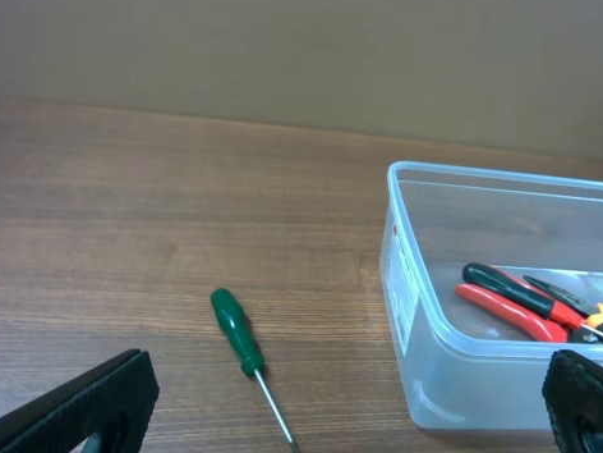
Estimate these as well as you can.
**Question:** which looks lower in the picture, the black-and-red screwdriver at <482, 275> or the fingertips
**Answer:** the fingertips

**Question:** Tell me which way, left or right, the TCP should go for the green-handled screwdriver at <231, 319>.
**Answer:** left

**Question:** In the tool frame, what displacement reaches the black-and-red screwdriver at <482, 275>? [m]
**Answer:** 0.109 m to the right; 0.122 m down; 0.227 m forward

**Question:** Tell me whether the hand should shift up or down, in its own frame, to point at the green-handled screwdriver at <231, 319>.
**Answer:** down

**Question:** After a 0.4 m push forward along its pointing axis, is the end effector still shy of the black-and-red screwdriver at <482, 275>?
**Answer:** no

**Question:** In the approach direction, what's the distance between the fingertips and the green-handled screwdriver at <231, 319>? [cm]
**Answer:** approx. 15.8 cm

